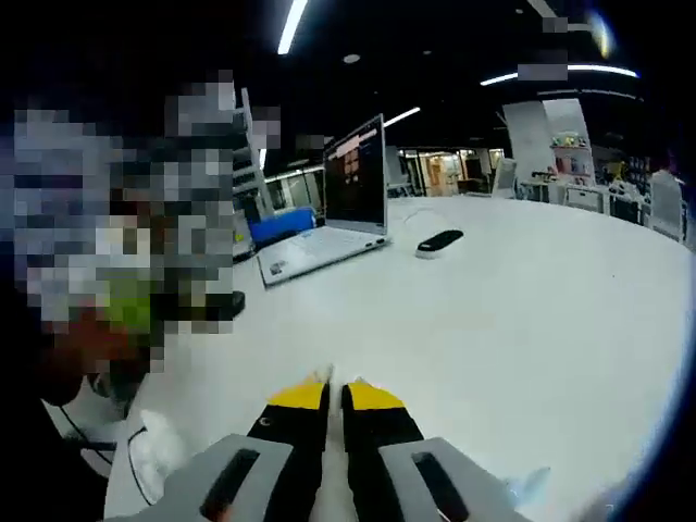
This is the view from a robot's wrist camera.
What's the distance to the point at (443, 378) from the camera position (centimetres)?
Its depth is about 13.3 centimetres.

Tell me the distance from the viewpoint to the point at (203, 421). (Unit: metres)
It's 0.130 metres away.

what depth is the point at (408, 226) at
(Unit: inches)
Estimated at 22.3 inches.

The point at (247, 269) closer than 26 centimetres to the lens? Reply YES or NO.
NO

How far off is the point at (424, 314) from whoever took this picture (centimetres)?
About 20.7 centimetres.

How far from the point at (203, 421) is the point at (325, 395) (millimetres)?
Around 120 millimetres, point to point.

